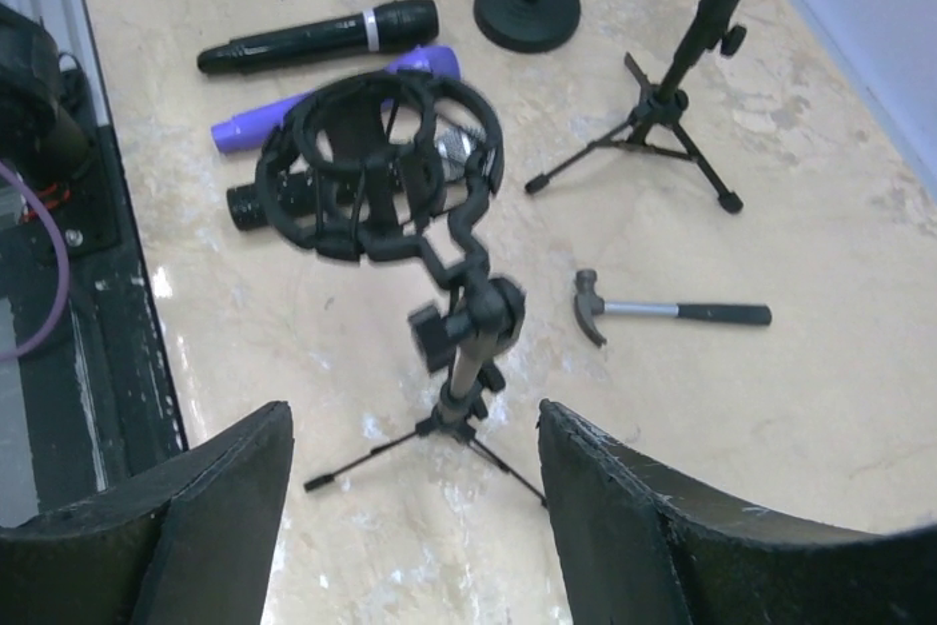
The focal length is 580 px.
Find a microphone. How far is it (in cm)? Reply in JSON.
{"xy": [393, 27], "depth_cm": 54.7}
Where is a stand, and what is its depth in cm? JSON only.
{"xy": [526, 14], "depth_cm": 57.8}
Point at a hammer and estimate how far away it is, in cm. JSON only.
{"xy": [734, 314], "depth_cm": 48.4}
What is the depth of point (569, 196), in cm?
53.1
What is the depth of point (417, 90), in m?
0.215
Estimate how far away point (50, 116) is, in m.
0.433
